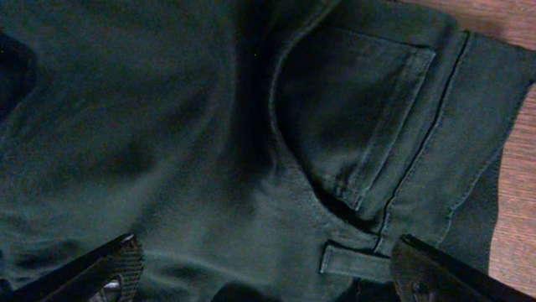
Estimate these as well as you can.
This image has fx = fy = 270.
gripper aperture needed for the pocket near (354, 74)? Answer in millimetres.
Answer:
It's about 61 millimeters across.
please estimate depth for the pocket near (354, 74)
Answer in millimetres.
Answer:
126 millimeters from the camera.
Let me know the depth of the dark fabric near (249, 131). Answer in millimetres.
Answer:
145 millimeters or so.
